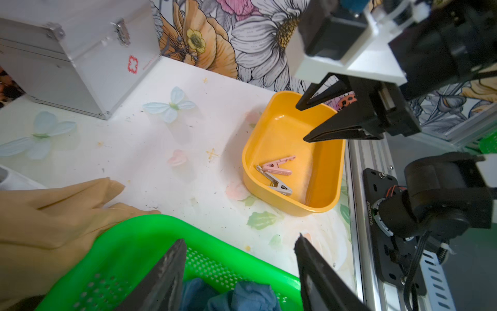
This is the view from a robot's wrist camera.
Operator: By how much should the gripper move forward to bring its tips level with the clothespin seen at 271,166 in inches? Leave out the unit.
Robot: 9.2
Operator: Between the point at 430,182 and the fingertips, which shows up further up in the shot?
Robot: the point at 430,182
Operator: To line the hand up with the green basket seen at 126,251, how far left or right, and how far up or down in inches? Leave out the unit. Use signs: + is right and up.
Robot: (-4.8, -3.2)
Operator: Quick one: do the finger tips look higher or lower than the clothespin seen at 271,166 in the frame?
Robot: lower
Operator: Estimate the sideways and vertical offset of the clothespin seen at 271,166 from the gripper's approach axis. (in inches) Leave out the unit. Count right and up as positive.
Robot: (2.2, -3.7)
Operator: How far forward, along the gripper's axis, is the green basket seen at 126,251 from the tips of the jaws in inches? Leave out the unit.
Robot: 2.2
